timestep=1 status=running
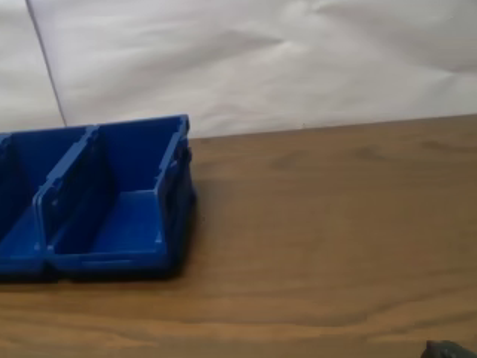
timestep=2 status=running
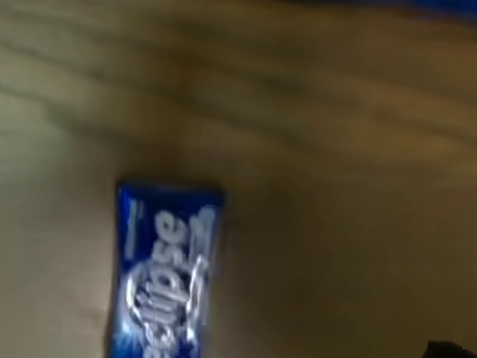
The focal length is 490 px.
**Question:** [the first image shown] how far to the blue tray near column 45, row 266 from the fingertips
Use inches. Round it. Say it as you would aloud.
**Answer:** twelve inches

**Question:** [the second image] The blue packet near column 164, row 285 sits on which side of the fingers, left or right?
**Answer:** left

